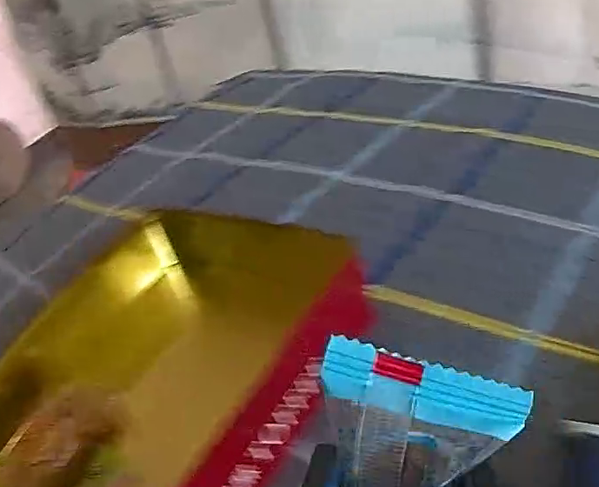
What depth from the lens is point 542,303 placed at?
0.271m

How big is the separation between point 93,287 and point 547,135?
37.9 centimetres

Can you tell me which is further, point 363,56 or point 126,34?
point 126,34

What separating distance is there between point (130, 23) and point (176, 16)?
8.78 inches

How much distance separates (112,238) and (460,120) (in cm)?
33.5

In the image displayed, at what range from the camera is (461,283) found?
0.991 feet

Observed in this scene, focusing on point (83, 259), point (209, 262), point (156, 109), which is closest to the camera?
point (209, 262)

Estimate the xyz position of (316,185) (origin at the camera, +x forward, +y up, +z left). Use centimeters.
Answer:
(43.7, 4.7, -1.3)

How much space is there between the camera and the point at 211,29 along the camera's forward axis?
1.353 m

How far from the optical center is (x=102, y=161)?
213.7 centimetres

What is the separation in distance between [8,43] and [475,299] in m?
3.175

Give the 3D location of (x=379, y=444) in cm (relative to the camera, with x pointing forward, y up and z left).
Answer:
(9.4, -3.8, -1.4)

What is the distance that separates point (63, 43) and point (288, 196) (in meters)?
1.761

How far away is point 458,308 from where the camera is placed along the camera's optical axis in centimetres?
28.6

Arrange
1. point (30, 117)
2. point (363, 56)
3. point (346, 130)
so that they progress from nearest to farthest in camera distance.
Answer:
1. point (346, 130)
2. point (363, 56)
3. point (30, 117)

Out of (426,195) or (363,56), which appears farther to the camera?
(363,56)

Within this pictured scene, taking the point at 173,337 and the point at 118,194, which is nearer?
the point at 173,337

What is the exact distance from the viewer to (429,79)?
58.7cm

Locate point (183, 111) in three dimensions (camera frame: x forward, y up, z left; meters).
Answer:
(0.699, 0.179, 0.159)

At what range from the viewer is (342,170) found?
44.8 cm

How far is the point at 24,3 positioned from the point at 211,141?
175.2 centimetres

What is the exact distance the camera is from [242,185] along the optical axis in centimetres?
47.0

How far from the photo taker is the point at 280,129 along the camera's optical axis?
559mm
